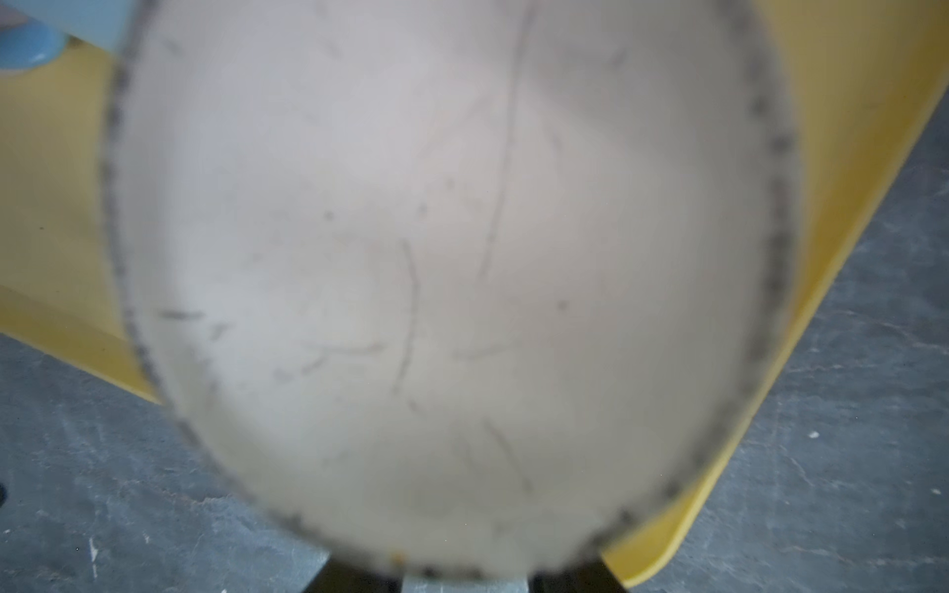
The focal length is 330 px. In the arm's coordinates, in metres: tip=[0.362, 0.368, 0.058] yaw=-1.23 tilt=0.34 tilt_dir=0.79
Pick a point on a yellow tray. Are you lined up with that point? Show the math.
Yellow tray: at (858, 91)
Going straight down, the gripper lands at: (476, 405)
Offset right in the image ≈ 0.117 m
Offset up in the image ≈ 0.106 m
Image right, in the arm's axes = (cos(yaw), sin(yaw)) = (cos(-1.23), sin(-1.23)) = (0.334, -0.942)
Image up, in the arm's axes = (-sin(yaw), cos(yaw)) = (0.942, 0.334)
Move = offset right · image right + offset up · image up = 0.117 · (0.334, -0.942) + 0.106 · (0.942, 0.334) = (0.139, -0.075) m
New position = tip + move = (0.362, 0.368) + (0.139, -0.075) = (0.501, 0.293) m
Length of the move = √(0.139² + (-0.075)²) = 0.158 m
Lined up (within 0.02 m)? 0.158 ≥ 0.02, so no
